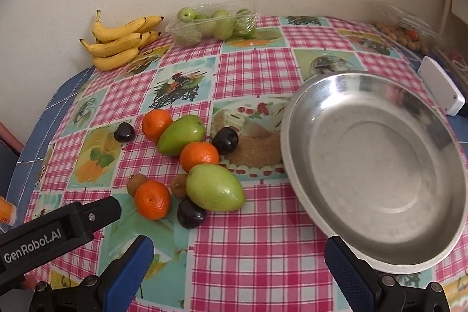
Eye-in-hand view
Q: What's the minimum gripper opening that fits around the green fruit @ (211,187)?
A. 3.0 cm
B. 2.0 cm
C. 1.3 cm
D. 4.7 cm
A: D
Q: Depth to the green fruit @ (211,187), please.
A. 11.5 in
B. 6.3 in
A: B
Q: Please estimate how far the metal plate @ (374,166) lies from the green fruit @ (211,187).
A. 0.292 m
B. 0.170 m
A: B
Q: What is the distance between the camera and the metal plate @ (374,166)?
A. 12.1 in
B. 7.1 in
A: B
